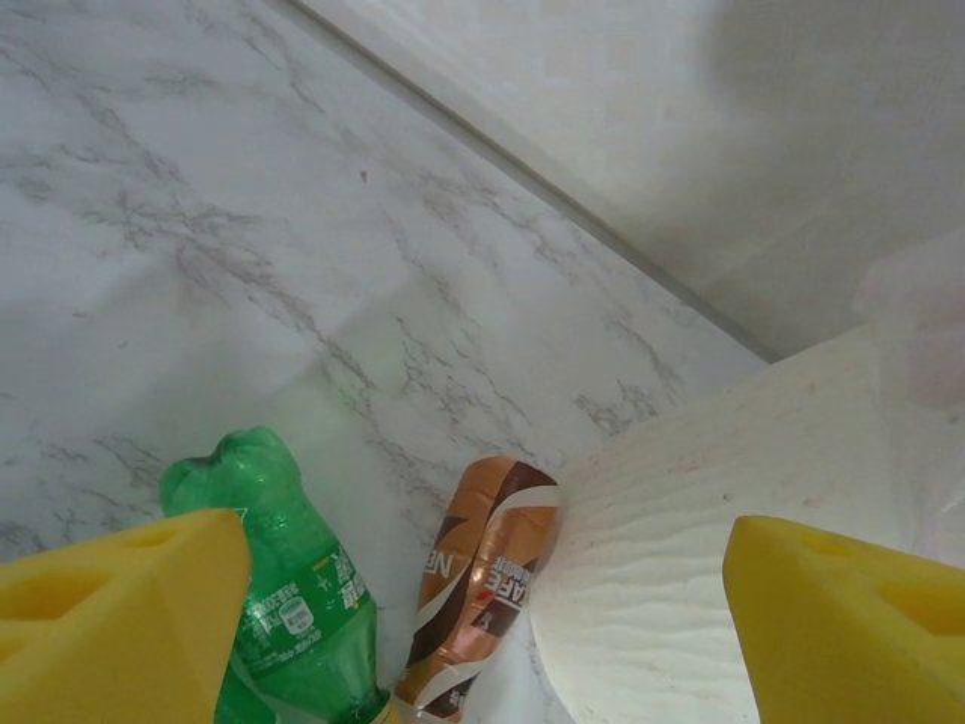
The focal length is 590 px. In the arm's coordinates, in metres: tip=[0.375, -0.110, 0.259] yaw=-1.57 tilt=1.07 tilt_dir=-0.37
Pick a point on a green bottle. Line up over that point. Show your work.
Green bottle: at (288, 605)
Spot straight below the gripper: (206, 599)
Gap right in the picture ≈ 0.023 m
Gap up in the picture ≈ -0.004 m
Picture right, in the arm's axes = (cos(yaw), sin(yaw)) = (cos(-1.57), sin(-1.57)) = (0.001, -1.000)
Picture up, in the arm's axes = (-sin(yaw), cos(yaw)) = (1.000, 0.001)
Move = gap right · picture right + gap up · picture up = 0.023 · (0.001, -1.000) + (-0.004) · (1.000, 0.001) = (-0.004, -0.023) m
Target = tip + move = (0.375, -0.110) + (-0.004, -0.023) = (0.371, -0.133) m
Length of the move = √((-0.004)² + (-0.023)²) = 0.023 m
Lined up to begin with (within 0.02 m)? 0.023 ≥ 0.02, so no
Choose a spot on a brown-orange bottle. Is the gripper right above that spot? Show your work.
Brown-orange bottle: at (486, 579)
Spot straight below the gripper: (206, 599)
Gap right in the picture ≈ 0.124 m
Gap up in the picture ≈ 0.013 m
Picture right, in the arm's axes = (cos(yaw), sin(yaw)) = (cos(-1.57), sin(-1.57)) = (0.001, -1.000)
Picture up, in the arm's axes = (-sin(yaw), cos(yaw)) = (1.000, 0.001)
Move = gap right · picture right + gap up · picture up = 0.124 · (0.001, -1.000) + 0.013 · (1.000, 0.001) = (0.013, -0.124) m
Target = tip + move = (0.375, -0.110) + (0.013, -0.124) = (0.388, -0.234) m
Length of the move = √(0.013² + (-0.124)²) = 0.125 m
Lined up (within 0.02 m)? 0.125 ≥ 0.02, so no
